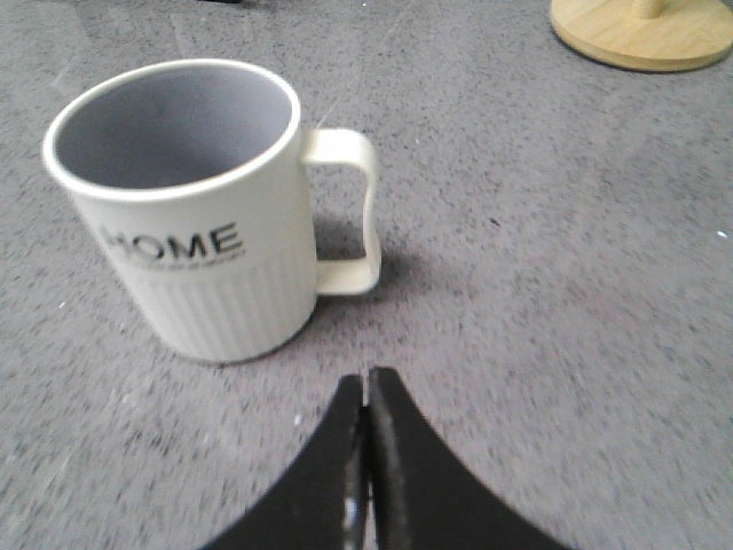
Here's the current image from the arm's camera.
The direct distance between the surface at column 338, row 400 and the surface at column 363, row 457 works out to 0.6 inches.
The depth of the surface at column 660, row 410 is 8.4 inches.
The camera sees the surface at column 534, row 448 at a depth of 8.1 inches.
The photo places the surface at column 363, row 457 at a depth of 3.3 inches.
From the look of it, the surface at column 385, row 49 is 16.2 inches from the camera.
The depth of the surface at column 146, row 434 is 8.4 inches.
